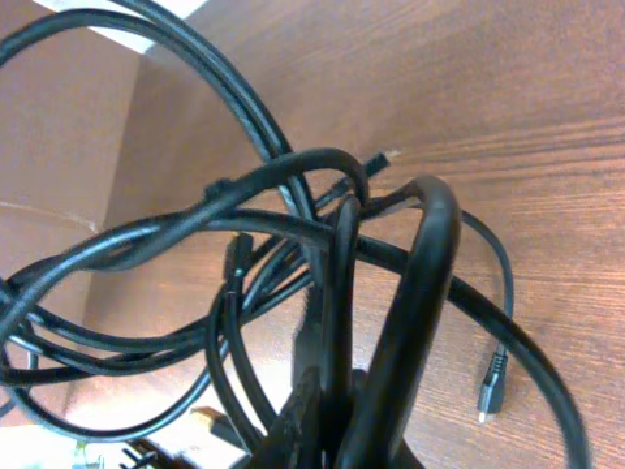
How far is the point at x=110, y=154 from where the picture was taken? 946mm.
Which lies at the greater depth: the point at x=371, y=335 or the point at x=268, y=48? The point at x=268, y=48.
Need depth of the point at x=619, y=190 from the camera. 240mm.
Quick check: how far is the point at x=619, y=190 from the point at x=110, y=154? 953mm.
Depth to the point at x=206, y=408, please. 511mm.
Distance of the point at x=468, y=26 from the lens? 345mm.
What's the depth to the point at x=499, y=42? 320mm.
